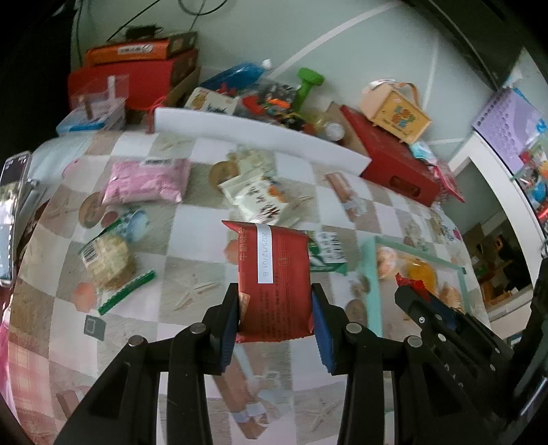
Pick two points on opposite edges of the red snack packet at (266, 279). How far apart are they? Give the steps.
Actual size ≈ 3.9 cm
Edge pixels: (238, 281), (310, 278)
Apparent size = √((310 - 238)² + (281 - 278)²) = 72 px
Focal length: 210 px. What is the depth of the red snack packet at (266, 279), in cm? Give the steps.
Depth = focal length × actual size / apparent size = 210 × 3.9 / 72 = 11.4 cm
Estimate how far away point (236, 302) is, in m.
0.101
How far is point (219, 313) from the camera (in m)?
0.087
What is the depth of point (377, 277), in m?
0.229
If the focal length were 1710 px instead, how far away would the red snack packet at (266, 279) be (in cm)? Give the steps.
Depth = focal length × actual size / apparent size = 1710 × 3.9 / 72 = 92.6 cm
